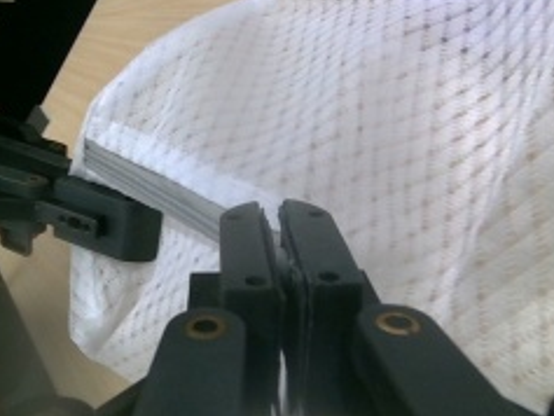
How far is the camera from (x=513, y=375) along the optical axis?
13.1 centimetres

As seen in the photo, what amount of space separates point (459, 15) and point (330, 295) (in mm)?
138

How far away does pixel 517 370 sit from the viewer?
130 millimetres

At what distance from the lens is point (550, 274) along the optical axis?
13.2 cm

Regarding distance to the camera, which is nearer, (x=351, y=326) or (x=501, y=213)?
(x=351, y=326)

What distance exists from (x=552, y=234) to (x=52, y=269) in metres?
0.287

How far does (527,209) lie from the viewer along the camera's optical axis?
137mm

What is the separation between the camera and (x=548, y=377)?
0.413ft

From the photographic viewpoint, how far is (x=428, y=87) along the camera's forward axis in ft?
0.572

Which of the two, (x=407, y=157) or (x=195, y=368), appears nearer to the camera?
(x=195, y=368)

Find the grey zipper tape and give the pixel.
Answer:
[153,192]

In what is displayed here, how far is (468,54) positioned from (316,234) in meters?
0.111

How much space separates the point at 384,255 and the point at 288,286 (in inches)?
3.30

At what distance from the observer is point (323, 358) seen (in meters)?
0.077

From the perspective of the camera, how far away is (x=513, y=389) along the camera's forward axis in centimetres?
13.0

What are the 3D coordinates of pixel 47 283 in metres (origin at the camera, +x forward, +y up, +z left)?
(0.318, -0.050, 0.150)

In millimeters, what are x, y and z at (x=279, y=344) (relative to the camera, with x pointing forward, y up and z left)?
(77, -21, 0)
